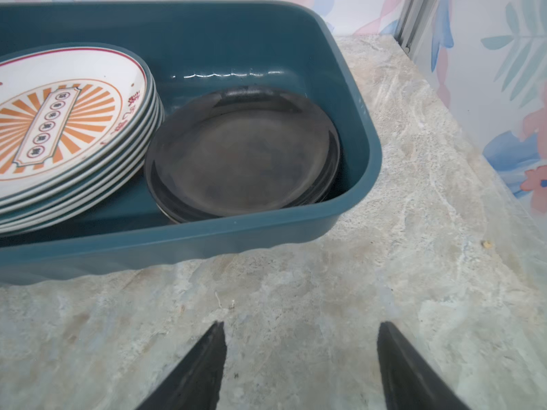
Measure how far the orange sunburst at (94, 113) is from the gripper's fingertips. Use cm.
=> 25.2 cm, roughly.
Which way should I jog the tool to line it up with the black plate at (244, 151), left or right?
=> Looks like left.
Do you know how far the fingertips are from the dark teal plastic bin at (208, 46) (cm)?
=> The dark teal plastic bin at (208, 46) is 29.2 cm away.
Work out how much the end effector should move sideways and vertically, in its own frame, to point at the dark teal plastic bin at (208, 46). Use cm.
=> To line the gripper up with the dark teal plastic bin at (208, 46) in its own frame, it should move 10.6 cm left and 12.2 cm up.
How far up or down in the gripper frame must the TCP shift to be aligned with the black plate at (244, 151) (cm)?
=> Jog 3.6 cm up.
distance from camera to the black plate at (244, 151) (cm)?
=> Depth: 20.5 cm.
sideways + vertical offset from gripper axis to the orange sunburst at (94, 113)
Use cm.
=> To center the orange sunburst at (94, 113) on the tool axis, the gripper moves 18.7 cm left and 6.5 cm up.
